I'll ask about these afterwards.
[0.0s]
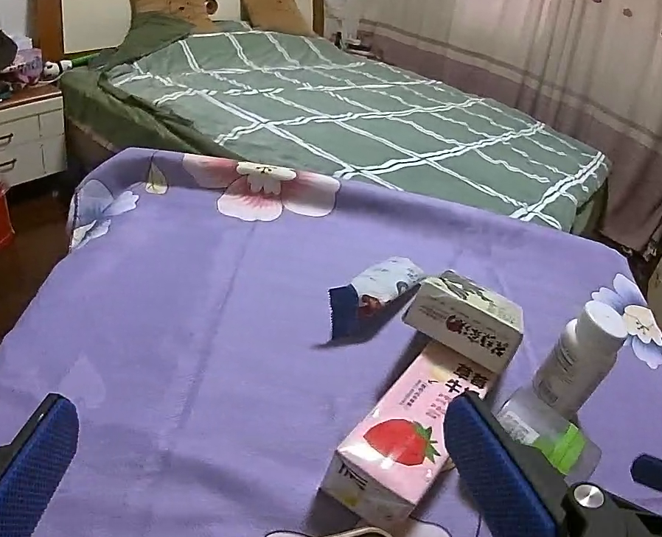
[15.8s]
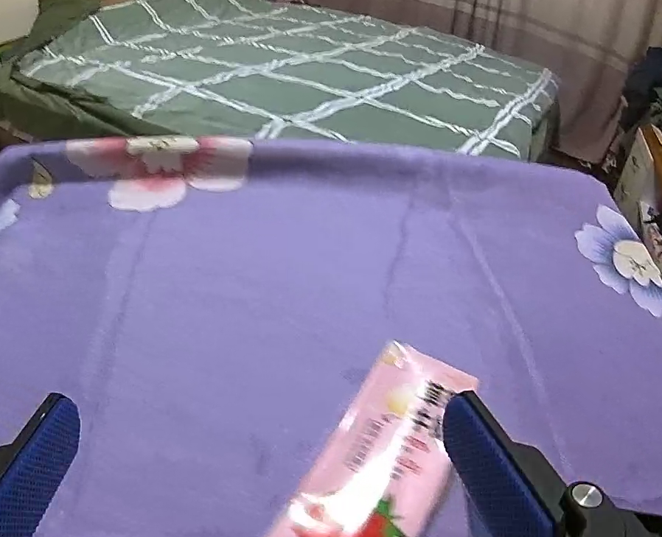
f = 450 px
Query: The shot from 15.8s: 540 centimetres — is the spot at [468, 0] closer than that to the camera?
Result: Yes
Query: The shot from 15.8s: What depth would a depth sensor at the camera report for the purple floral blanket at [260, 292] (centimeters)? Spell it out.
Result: Twenty-eight centimetres
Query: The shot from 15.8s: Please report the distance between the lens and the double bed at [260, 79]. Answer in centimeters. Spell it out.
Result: One hundred thirteen centimetres
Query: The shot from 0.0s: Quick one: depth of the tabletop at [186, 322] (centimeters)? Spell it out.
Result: Thirty centimetres
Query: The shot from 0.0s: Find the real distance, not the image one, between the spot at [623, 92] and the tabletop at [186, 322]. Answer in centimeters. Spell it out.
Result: Three hundred one centimetres
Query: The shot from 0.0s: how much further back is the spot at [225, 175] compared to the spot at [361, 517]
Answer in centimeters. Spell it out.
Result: Twenty-five centimetres
